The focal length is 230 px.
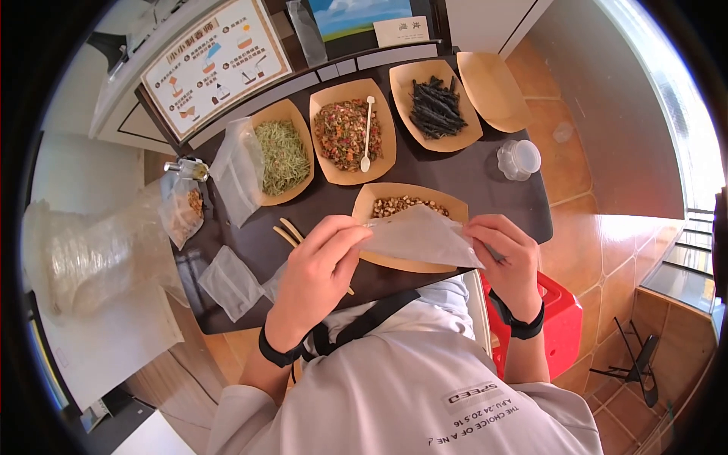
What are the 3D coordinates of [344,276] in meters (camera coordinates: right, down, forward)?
(-0.032, 0.032, 0.241)

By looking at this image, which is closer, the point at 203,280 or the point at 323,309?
the point at 323,309

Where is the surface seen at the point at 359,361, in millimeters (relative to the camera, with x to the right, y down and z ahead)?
(-19, 146, 268)

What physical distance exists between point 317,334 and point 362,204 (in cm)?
24.1

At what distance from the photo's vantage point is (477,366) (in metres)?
0.223

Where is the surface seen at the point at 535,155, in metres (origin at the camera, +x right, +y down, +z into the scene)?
(0.259, -0.145, 0.287)

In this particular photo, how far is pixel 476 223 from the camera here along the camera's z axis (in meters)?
0.258

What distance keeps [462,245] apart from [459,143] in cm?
19.3

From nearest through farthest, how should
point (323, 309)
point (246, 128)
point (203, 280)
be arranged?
point (323, 309), point (246, 128), point (203, 280)

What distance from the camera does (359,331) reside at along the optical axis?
36.3cm

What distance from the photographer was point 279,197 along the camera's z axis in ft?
1.135

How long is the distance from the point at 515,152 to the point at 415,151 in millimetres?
173

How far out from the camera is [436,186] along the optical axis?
4.588 meters

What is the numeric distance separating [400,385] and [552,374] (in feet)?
2.304

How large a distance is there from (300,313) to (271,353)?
0.083 m

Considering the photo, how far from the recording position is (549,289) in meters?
0.610

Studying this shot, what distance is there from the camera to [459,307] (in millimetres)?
444

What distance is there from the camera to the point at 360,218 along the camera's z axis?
1.147 ft

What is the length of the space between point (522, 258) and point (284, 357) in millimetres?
293

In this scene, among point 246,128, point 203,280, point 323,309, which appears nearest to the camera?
point 323,309

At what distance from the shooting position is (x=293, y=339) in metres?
0.235
